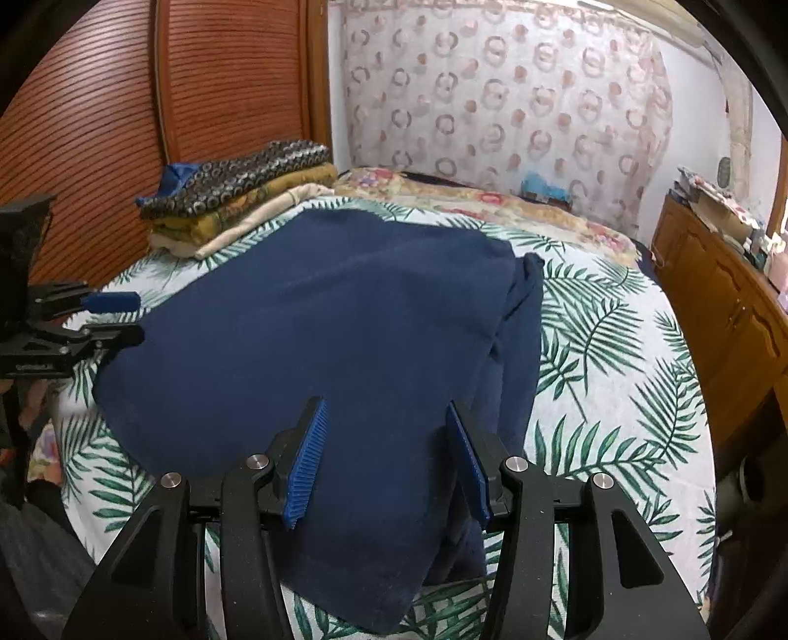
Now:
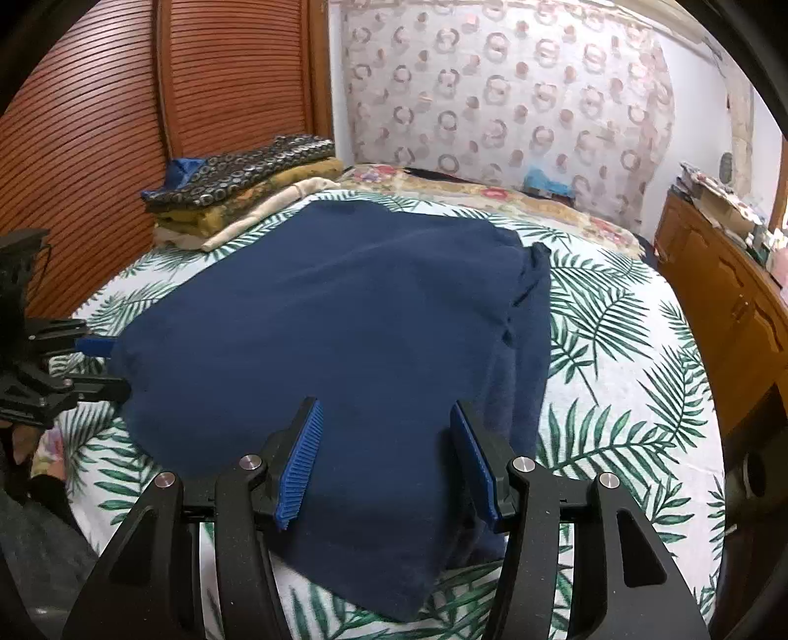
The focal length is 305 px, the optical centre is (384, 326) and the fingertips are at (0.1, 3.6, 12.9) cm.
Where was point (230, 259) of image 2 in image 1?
[222, 268]
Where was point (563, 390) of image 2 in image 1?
[551, 406]
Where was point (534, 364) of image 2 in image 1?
[522, 380]
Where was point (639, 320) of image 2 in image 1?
[632, 332]
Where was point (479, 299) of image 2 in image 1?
[468, 315]
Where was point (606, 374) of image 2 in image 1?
[596, 389]
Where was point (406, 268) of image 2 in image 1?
[399, 279]
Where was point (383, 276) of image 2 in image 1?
[376, 286]
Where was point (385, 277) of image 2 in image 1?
[378, 288]
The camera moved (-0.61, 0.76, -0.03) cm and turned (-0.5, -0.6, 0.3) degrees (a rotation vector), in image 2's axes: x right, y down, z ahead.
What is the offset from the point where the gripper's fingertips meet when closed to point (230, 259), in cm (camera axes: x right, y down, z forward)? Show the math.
In image 1: (222, 268)
Lens distortion: too large to triangulate
Depth by eye ~ 26.4 cm
Right of the camera ~ -15.1 cm
Down from the camera ~ -6.5 cm
Offset = (right, down, depth) - fingertips = (-15.1, -6.5, 26.4) - (0.1, 3.6, 12.9) = (-15.2, -10.1, 13.5) cm
Between the fingers? no
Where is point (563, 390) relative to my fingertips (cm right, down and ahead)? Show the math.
In image 1: (551, 406)
Lens distortion: too large to triangulate
Depth by eye ~ 15.7 cm
Right of the camera ~ 10.7 cm
Down from the camera ~ 3.8 cm
Offset = (right, down, depth) - fingertips = (10.7, 3.8, 15.7) - (0.1, 3.6, 12.9) = (10.6, 0.2, 2.8) cm
Between the fingers? no
